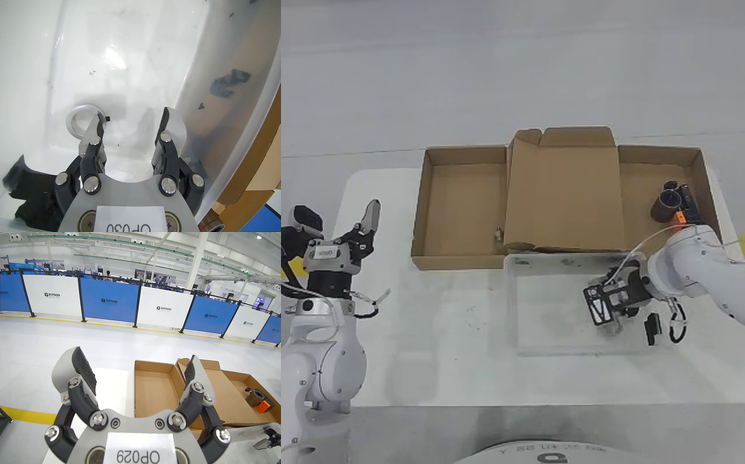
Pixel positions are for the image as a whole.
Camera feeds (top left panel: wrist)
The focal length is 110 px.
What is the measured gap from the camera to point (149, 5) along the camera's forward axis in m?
0.118

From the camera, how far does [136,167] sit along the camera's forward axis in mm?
181

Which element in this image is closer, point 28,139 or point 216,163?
point 216,163

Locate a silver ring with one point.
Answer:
(69, 122)

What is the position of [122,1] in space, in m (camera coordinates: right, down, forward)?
(-0.011, -0.134, 0.114)

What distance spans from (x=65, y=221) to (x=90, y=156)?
0.112ft

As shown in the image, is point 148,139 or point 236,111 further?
point 148,139

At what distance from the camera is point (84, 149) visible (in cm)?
8.5

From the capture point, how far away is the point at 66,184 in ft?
0.215

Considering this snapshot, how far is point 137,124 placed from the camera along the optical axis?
0.522ft

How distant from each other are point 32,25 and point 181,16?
178mm

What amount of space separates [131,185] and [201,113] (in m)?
0.112

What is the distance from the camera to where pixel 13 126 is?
136 millimetres

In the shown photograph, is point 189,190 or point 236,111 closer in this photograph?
point 189,190

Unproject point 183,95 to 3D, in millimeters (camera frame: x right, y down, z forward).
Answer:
(75, -30, 154)

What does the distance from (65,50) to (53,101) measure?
64 millimetres

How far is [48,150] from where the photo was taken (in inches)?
5.96

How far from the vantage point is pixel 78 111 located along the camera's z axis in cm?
13.8
